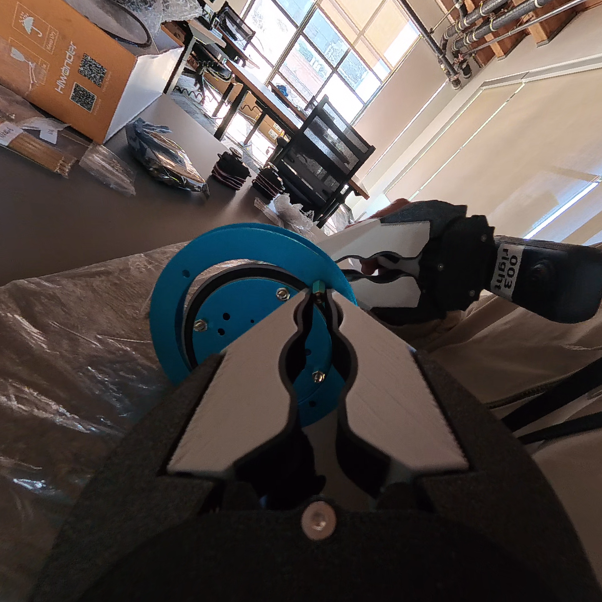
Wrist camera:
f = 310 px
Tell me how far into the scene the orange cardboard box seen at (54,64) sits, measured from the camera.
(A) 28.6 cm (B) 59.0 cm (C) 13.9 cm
(A)
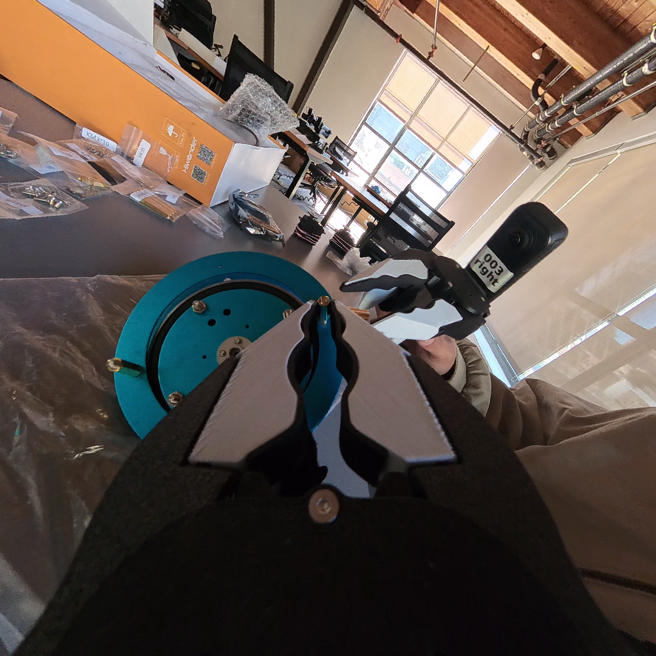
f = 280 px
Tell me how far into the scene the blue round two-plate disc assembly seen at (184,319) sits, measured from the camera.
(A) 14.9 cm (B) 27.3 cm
(A)
